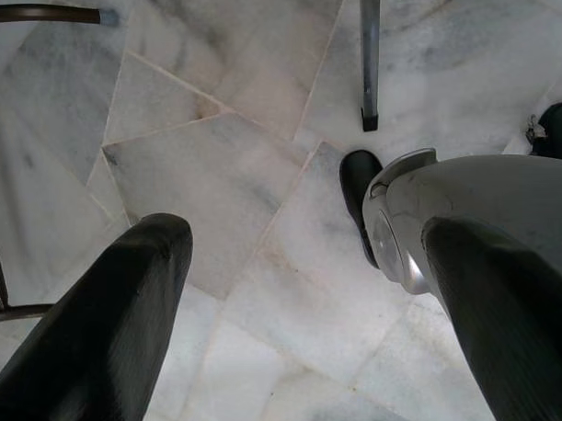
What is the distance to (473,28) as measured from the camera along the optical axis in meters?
0.52

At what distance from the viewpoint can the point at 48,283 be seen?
2.298 feet

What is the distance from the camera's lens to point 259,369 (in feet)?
2.20

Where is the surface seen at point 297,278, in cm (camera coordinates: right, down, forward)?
(2.8, 11.5, 62.6)

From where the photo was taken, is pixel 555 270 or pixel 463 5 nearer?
pixel 555 270

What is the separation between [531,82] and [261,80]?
0.39 metres

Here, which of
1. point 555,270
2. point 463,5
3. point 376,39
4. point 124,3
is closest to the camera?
point 555,270

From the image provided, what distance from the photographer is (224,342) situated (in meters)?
0.67

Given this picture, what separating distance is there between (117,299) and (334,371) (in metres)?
0.66

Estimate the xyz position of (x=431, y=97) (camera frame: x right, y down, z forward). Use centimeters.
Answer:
(21.9, -16.4, 54.0)

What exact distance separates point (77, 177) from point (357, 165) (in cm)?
47.3

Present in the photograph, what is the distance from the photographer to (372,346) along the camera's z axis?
0.63 metres

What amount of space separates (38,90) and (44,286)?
35.2 centimetres

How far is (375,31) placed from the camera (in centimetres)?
40.5

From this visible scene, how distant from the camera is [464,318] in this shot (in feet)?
0.27

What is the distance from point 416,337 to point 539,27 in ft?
1.61

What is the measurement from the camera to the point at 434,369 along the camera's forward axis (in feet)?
2.04

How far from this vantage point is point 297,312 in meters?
0.64

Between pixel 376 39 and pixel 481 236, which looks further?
pixel 376 39

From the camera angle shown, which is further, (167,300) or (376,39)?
(376,39)

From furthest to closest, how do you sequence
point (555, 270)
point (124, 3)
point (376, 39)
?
point (124, 3) > point (376, 39) > point (555, 270)

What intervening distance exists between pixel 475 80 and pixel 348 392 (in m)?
0.55

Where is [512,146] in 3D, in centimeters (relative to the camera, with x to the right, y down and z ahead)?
(33.7, -9.3, 53.8)
